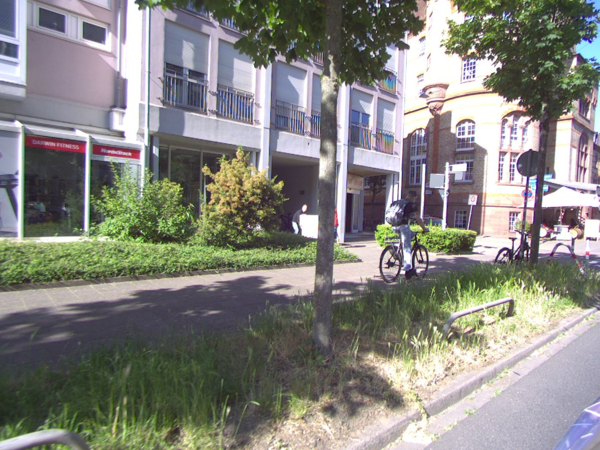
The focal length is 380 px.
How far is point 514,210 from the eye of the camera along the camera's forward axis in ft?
99.2

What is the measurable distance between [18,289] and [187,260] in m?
2.55

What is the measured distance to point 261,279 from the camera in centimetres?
684

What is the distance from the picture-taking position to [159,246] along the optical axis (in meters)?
7.20

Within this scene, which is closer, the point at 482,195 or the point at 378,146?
the point at 378,146

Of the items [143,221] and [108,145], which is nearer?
[143,221]

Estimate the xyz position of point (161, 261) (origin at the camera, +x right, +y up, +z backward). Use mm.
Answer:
(-2456, -618, -6663)

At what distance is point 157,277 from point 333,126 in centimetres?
456

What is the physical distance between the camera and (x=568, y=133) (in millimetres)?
36275

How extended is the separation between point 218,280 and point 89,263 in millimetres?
2068

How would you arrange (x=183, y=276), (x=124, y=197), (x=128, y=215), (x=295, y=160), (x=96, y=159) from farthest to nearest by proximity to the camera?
1. (x=295, y=160)
2. (x=96, y=159)
3. (x=124, y=197)
4. (x=128, y=215)
5. (x=183, y=276)

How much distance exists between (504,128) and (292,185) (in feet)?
66.4

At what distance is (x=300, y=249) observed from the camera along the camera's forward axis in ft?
29.3

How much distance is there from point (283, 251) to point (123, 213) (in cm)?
352

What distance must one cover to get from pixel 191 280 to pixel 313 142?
30.9 ft

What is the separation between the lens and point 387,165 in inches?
705

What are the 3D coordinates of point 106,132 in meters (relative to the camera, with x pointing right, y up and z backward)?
(-5.76, 2.66, -11.17)

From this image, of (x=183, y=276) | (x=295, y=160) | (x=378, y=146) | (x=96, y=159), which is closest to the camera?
(x=183, y=276)

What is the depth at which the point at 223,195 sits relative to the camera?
25.3 ft

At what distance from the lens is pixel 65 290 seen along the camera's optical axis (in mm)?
5357

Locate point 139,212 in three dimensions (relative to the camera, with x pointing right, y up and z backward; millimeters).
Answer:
(-3423, 248, -8020)

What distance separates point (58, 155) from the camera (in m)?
16.5

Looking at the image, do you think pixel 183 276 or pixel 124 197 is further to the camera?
pixel 124 197
